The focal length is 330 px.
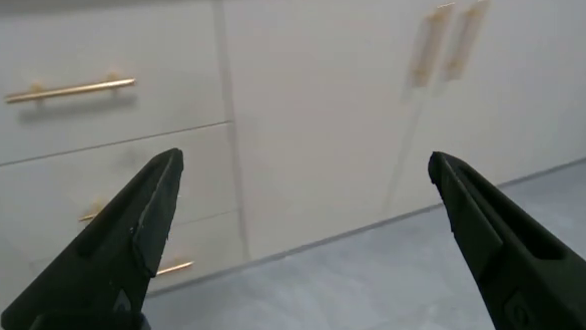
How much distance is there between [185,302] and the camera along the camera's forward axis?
2.923ft

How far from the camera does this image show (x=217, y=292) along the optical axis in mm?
916

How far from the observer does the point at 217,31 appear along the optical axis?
19.24 inches

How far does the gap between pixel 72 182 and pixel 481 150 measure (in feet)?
3.593

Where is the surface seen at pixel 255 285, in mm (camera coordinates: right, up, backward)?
(-108, -344, -936)

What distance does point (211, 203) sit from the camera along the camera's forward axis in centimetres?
71.8

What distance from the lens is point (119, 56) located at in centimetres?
45.1

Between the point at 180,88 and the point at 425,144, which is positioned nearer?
the point at 180,88

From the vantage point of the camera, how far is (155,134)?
0.553 m

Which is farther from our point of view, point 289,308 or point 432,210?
point 432,210

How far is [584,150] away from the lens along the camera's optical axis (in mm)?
1376

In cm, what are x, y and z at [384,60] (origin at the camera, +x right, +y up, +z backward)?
(18.0, 20.7, -66.1)

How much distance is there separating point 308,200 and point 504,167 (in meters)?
0.775

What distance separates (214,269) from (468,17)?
2.791 ft

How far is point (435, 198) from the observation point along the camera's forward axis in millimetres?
1129

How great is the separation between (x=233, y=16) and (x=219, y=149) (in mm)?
247

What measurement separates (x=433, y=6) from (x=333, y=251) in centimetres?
70.9

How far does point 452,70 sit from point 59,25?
74.5cm

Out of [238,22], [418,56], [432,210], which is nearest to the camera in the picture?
[238,22]

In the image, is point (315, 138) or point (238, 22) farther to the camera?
point (315, 138)

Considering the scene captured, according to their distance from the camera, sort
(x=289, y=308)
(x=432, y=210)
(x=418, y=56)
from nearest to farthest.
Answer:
(x=418, y=56) < (x=289, y=308) < (x=432, y=210)

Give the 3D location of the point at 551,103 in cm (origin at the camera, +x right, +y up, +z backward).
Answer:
(79.8, 18.9, -103.7)

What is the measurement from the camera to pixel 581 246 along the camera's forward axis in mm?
1121
